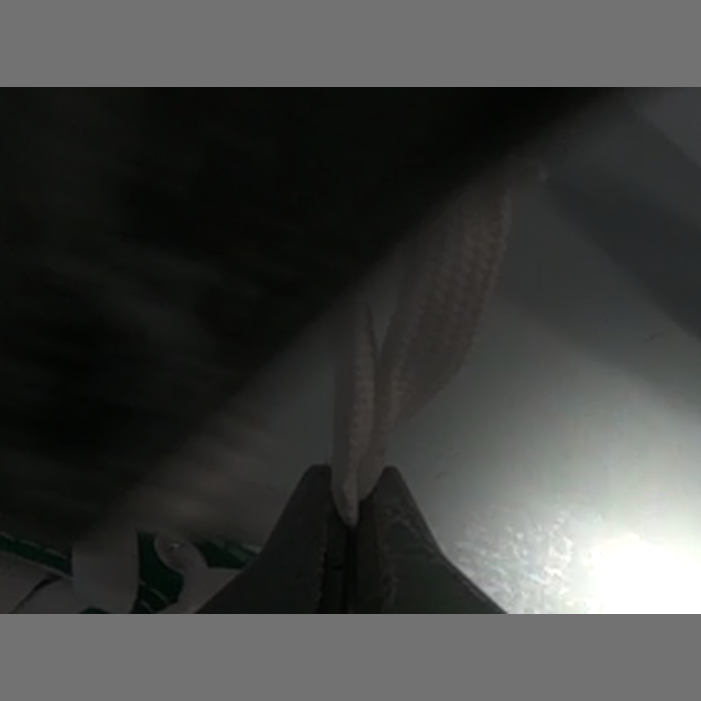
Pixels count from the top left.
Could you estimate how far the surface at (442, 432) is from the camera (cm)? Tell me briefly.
Depth: 32.6 centimeters.
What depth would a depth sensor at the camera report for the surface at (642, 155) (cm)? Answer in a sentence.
That's 46.7 centimeters.
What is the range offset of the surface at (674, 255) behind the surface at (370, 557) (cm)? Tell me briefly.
34.7 centimeters.
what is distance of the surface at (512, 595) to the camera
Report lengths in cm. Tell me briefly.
32.1 centimeters or so.
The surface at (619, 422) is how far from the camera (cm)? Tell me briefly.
Approximately 38.7 centimeters.
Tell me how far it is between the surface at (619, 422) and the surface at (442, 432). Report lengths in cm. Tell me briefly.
About 9.2 centimeters, straight-line.
